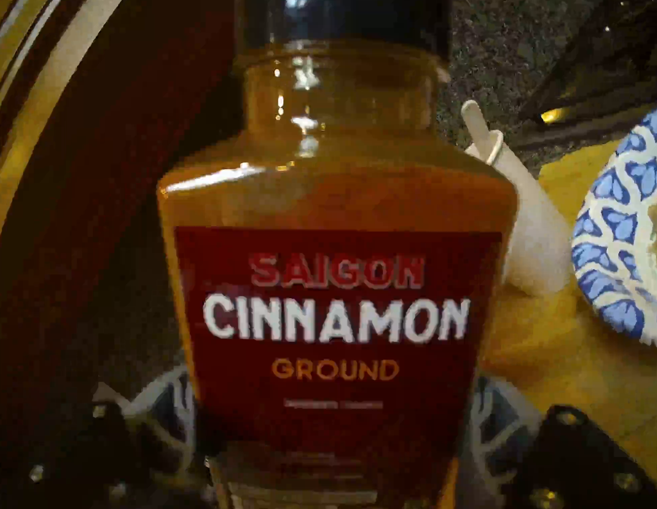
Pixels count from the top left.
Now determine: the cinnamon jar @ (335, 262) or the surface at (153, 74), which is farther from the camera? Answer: surface at (153, 74)
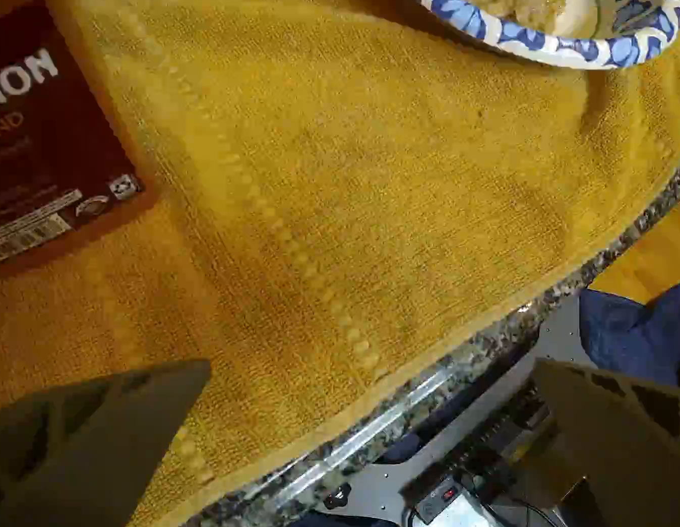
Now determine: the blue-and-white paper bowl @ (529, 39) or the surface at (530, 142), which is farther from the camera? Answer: surface at (530, 142)
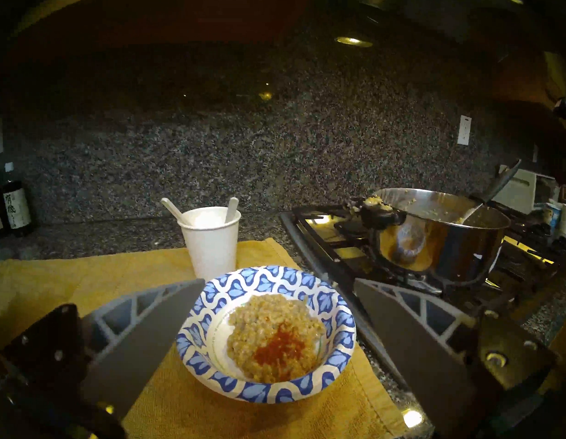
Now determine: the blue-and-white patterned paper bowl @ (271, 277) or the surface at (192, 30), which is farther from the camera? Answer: surface at (192, 30)
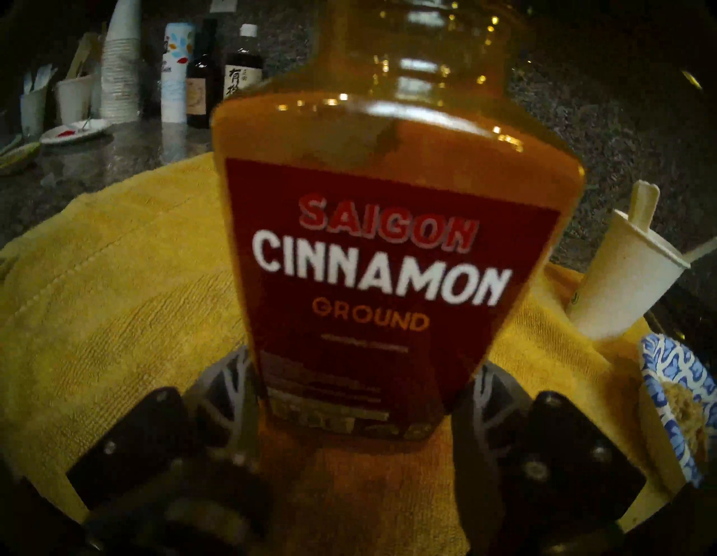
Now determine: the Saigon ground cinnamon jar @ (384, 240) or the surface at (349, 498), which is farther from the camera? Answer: surface at (349, 498)
